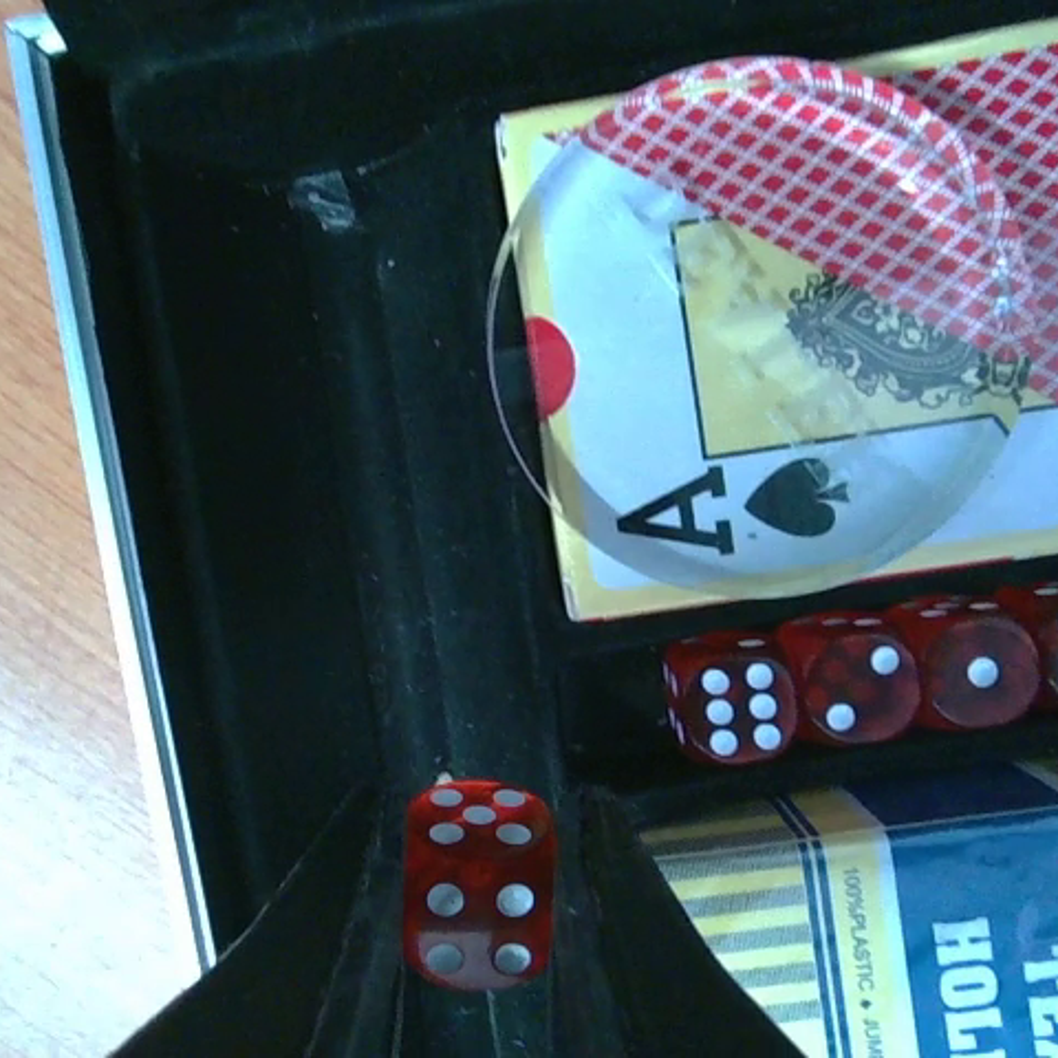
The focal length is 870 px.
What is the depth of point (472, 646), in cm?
13.3
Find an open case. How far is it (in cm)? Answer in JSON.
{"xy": [104, 530], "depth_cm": 10.8}
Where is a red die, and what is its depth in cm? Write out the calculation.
Location: (481, 865)
Opposite edges: (404, 886), (552, 886)
Apparent size = 552 - 404 = 148 px
True size ≈ 1.2 cm
Distance from the camera = focal length * true size / apparent size = 870 * 1.2 / 148 = 7.1 cm
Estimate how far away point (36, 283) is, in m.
0.140
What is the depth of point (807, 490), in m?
0.103
